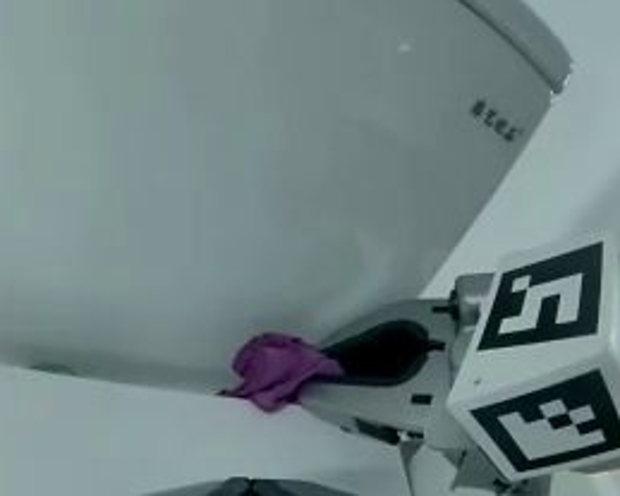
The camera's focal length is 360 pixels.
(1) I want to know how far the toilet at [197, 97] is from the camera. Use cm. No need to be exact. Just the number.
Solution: 16
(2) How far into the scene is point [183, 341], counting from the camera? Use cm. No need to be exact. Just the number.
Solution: 23
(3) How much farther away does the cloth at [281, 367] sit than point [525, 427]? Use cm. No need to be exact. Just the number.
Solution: 10
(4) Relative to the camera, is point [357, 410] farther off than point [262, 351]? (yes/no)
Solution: No
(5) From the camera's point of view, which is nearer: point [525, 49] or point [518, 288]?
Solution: point [518, 288]
